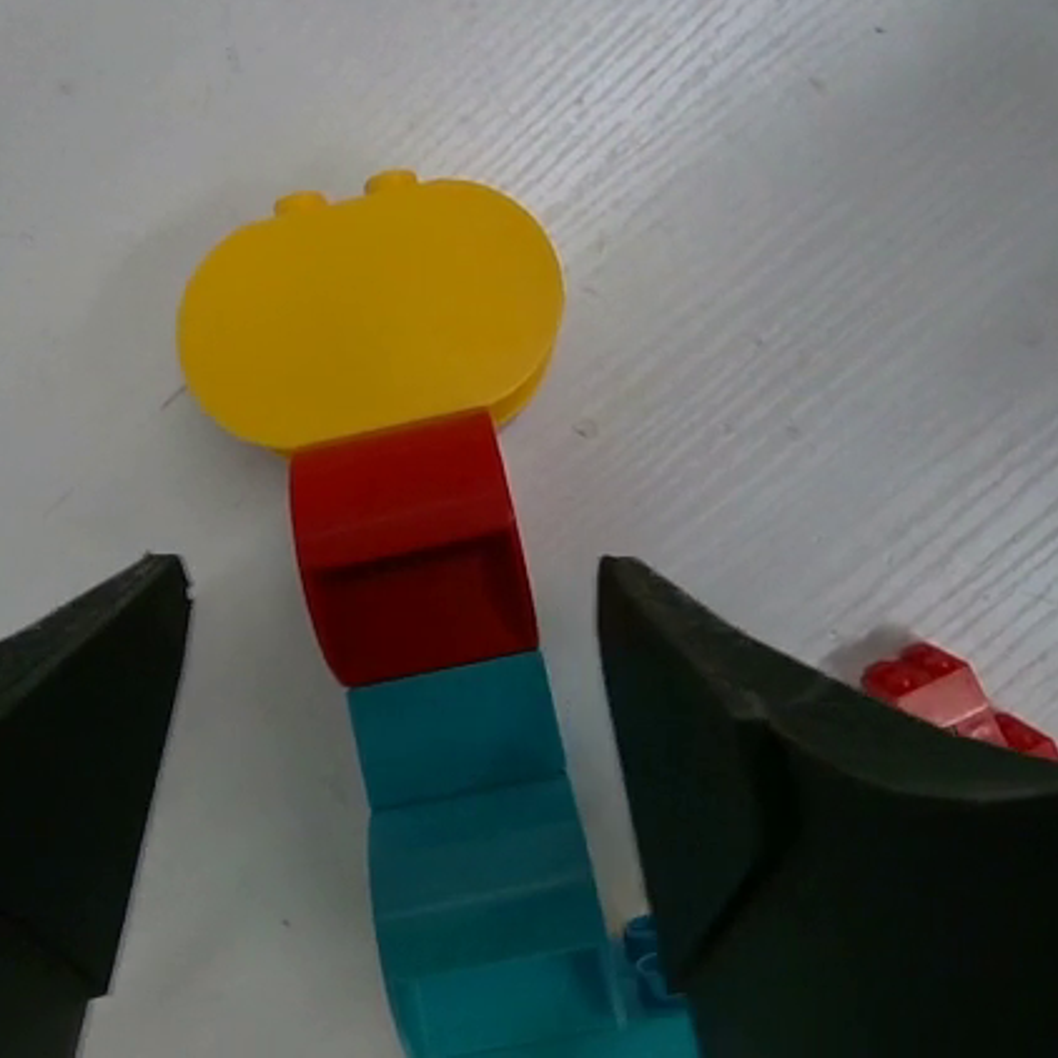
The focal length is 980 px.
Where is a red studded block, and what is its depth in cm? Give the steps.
Location: (407, 545)
Edge pixels: (382, 434), (435, 669)
Size in the image = sqrt((435 - 382)^2 + (669 - 434)^2) = 241 px
True size: about 3.6 cm
Depth = focal length * true size / size in the image = 980 * 3.6 / 241 = 14.6 cm
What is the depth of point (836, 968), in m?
0.067
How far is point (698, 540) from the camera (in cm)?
19.8
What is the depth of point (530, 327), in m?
0.155
